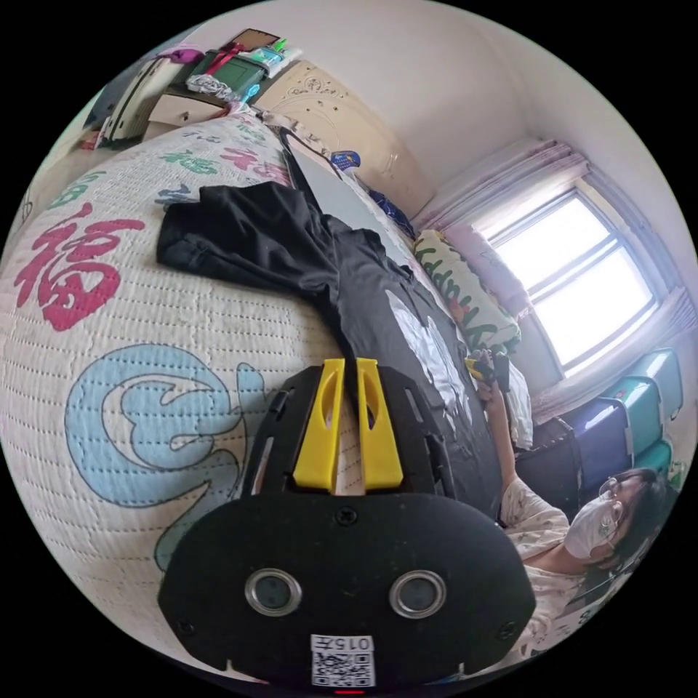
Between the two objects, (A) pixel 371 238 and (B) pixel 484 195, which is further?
(B) pixel 484 195

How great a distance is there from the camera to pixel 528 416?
32.34 inches

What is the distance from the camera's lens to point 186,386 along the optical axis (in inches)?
4.48

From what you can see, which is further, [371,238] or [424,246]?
[424,246]

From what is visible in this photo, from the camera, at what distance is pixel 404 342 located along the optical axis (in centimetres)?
36.4

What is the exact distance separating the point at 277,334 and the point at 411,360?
0.786 feet

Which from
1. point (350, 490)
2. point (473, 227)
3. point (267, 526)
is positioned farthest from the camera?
point (473, 227)

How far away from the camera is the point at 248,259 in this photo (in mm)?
182

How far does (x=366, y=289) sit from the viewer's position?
13.97 inches

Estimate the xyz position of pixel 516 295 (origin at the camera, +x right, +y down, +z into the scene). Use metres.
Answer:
(1.223, -0.455, 1.201)

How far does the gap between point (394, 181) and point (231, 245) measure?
115.30 inches

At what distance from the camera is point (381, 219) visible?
1.323 meters

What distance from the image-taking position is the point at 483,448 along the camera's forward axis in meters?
0.450

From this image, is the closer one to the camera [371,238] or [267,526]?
[267,526]

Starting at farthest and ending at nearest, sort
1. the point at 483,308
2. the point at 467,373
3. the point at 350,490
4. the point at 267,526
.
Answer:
the point at 483,308
the point at 467,373
the point at 350,490
the point at 267,526

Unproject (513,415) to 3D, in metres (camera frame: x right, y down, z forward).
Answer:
(0.744, 0.274, 0.752)

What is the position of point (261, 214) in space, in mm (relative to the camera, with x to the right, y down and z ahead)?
(-118, -181, 209)

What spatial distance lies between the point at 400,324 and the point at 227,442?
0.351m

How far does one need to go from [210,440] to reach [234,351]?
0.074m

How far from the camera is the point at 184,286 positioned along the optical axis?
138mm

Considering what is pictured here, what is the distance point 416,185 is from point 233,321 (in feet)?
10.515

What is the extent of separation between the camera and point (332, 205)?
1.721ft

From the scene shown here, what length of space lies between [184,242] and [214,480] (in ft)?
0.644
